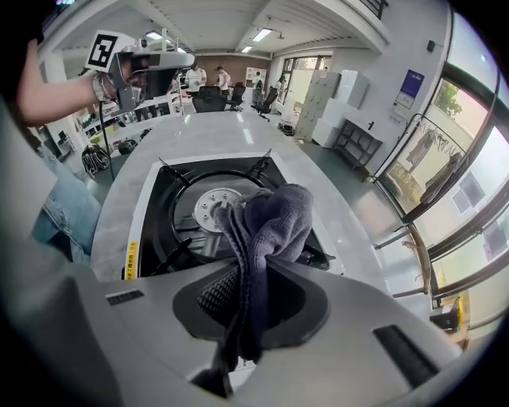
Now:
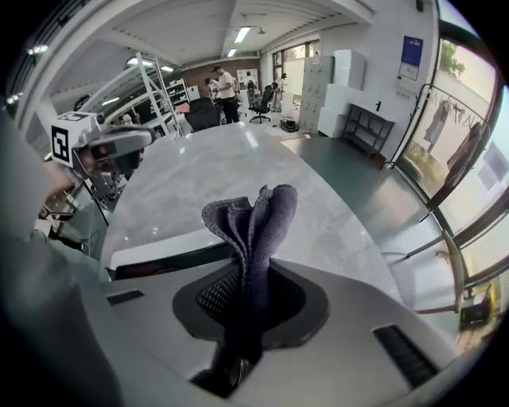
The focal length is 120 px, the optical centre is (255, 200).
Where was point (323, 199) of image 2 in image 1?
[308, 168]
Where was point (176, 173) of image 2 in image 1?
[196, 136]
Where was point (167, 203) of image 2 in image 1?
[190, 152]
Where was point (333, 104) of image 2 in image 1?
[330, 117]
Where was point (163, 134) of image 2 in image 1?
[165, 113]
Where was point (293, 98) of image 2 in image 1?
[294, 104]
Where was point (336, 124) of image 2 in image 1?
[329, 135]
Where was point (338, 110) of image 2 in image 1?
[333, 123]
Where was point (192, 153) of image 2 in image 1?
[209, 126]
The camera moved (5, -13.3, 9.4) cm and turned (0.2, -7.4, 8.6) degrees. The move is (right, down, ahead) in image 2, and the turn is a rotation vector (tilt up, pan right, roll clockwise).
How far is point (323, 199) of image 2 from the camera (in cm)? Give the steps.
Match in image 1: (308, 168)
Lens distortion: too large to triangulate
Depth ≈ 25.9 cm
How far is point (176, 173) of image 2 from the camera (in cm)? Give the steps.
Match in image 1: (196, 136)
Lens distortion: too large to triangulate
Depth ≈ 35.8 cm
